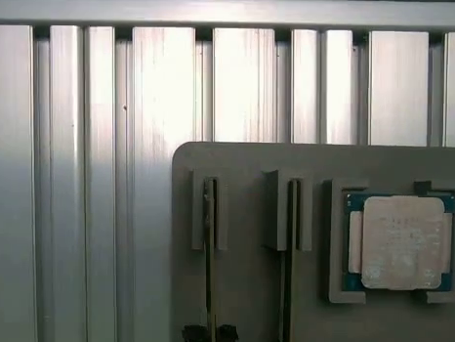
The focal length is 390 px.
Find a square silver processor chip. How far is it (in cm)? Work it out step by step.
Location: (402, 254)
Edge pixels: (402, 289), (407, 196)
Span in pixels = sqrt((407 - 402)^2 + (289 - 196)^2) = 93 px
Physical span ≈ 4.3 cm
Distance = focal length * physical span / span in pixels = 390 * 4.3 / 93 = 18.0 cm
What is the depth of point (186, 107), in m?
0.191
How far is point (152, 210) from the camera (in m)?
0.191
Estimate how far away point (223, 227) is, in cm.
16.2
